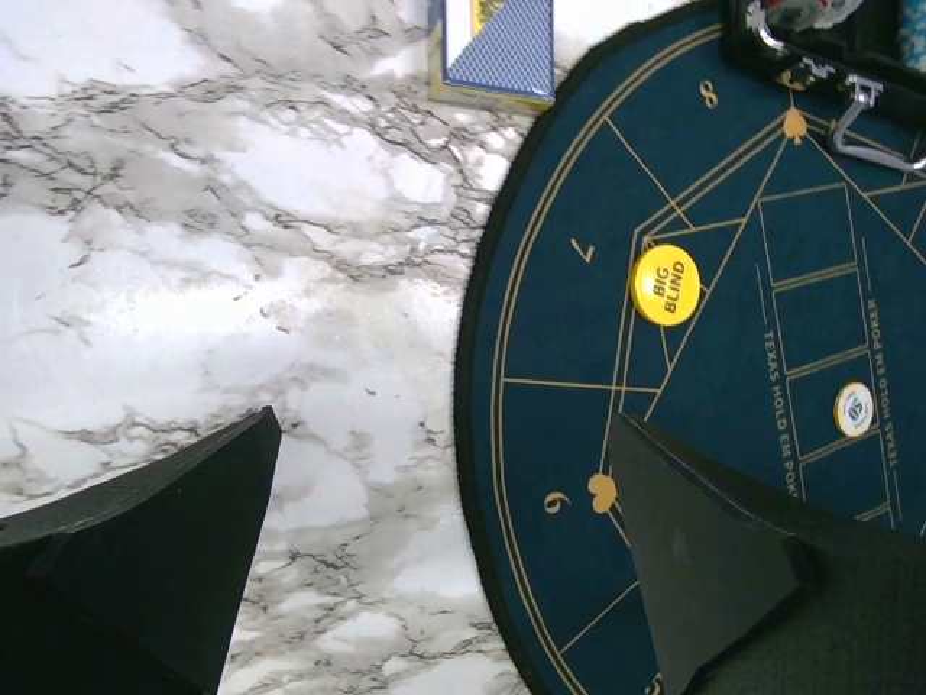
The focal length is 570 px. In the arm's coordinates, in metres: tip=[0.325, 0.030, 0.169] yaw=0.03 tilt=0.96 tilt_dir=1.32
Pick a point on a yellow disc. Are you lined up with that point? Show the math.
Yellow disc: pixel (663, 275)
Where the gripper would land, going straight down: (346, 399)
Error right in the picture ≈ 0.192 m
Error up in the picture ≈ 0.073 m
Picture right, in the arm's axes = (cos(yaw), sin(yaw)) = (cos(0.03), sin(0.03)) = (1.000, 0.030)
Picture up, in the arm's axes = (-sin(yaw), cos(yaw)) = (-0.030, 1.000)
Move = error right × picture right + error up × picture up = 0.192 × (1.000, 0.030) + 0.073 × (-0.030, 1.000) = (0.190, 0.079) m
Goal = tip + move = (0.325, 0.030) + (0.190, 0.079) = (0.515, 0.109) m
Distance to move = √(0.190² + 0.079²) = 0.206 m
Lined up (within 0.02 m)? 0.206 ≥ 0.02, so no
